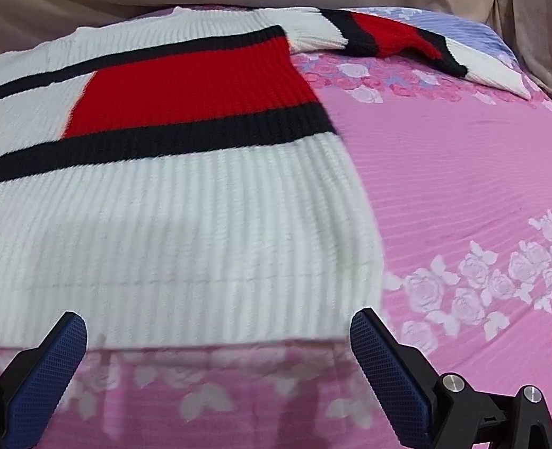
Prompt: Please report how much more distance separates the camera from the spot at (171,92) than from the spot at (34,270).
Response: about 13.4 centimeters

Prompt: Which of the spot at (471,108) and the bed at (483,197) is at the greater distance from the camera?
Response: the spot at (471,108)

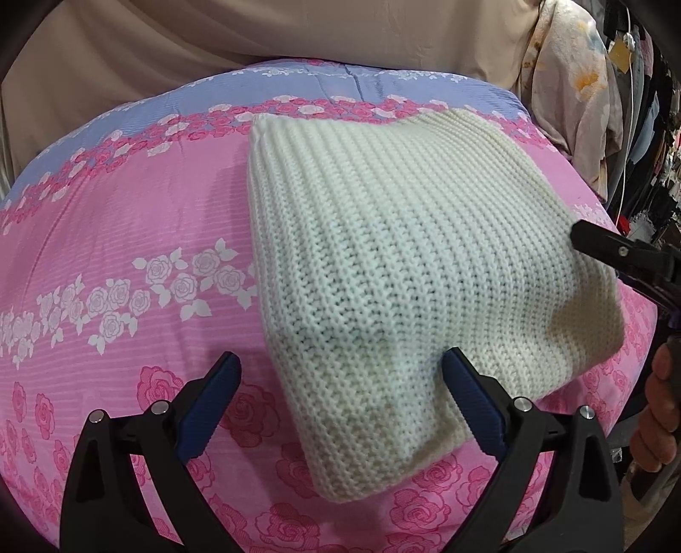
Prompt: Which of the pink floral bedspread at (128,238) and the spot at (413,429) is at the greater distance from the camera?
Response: the pink floral bedspread at (128,238)

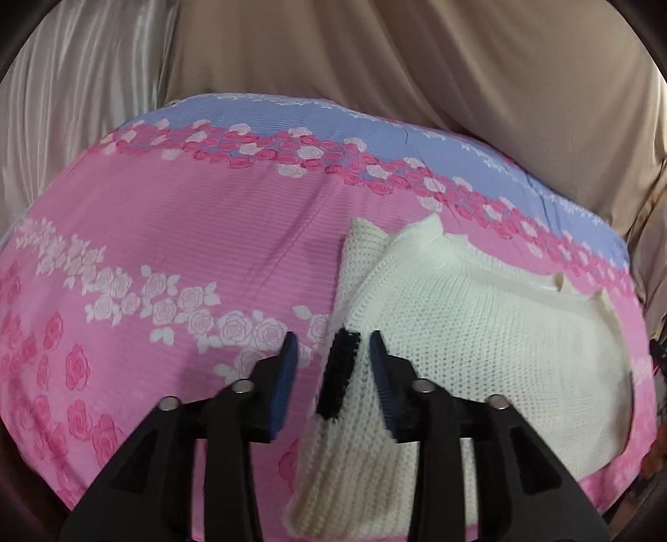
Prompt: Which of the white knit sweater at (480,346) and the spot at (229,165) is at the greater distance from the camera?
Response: the spot at (229,165)

